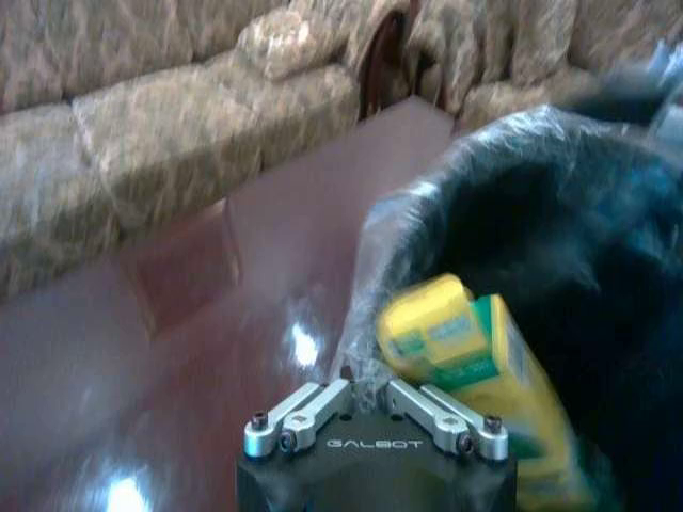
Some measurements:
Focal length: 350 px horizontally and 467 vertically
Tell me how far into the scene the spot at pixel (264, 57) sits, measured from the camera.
1575 mm

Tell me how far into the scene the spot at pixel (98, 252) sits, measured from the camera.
1156 mm

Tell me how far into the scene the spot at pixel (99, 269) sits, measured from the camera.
815 mm

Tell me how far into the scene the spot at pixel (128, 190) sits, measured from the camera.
1169 mm

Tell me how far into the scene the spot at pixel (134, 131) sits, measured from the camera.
1263 mm

